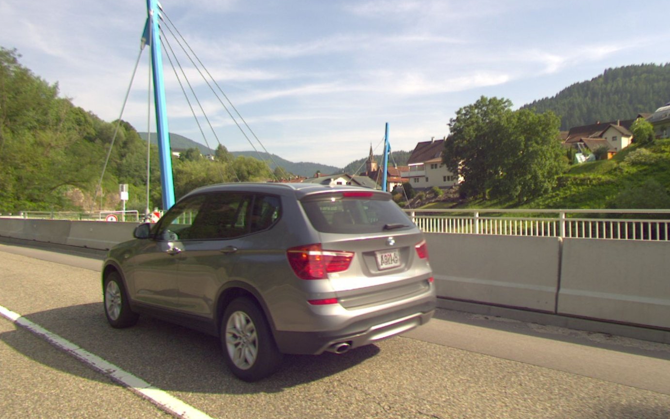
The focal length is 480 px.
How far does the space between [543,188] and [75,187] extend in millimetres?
59438

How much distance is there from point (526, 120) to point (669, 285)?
7174 cm

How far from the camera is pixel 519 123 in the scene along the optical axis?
225 ft

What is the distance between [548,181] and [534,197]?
6850 millimetres

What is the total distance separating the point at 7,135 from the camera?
133ft

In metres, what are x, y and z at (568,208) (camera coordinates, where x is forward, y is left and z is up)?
(62.55, -31.57, 0.18)

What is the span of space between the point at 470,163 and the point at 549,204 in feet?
47.6

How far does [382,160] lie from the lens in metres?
68.8

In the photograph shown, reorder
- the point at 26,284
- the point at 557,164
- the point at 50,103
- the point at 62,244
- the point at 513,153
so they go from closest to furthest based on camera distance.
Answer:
the point at 26,284
the point at 62,244
the point at 50,103
the point at 513,153
the point at 557,164

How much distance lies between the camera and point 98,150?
149ft

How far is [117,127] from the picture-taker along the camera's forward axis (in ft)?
104

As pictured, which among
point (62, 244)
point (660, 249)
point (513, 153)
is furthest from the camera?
point (513, 153)

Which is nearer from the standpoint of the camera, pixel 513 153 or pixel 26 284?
pixel 26 284

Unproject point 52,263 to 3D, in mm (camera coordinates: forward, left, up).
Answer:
(14697, 8048, -1492)

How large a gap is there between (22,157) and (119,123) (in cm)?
1433

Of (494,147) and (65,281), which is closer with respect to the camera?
(65,281)

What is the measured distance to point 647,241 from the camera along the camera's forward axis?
4.98 m

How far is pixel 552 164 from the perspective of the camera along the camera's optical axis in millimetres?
66775

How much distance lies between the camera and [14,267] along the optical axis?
13.8 metres

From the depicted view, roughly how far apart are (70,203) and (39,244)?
26108 mm

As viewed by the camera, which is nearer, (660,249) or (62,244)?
(660,249)

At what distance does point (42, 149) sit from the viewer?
42505 mm

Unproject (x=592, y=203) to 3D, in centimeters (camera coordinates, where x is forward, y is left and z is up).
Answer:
(6090, -3410, 79)
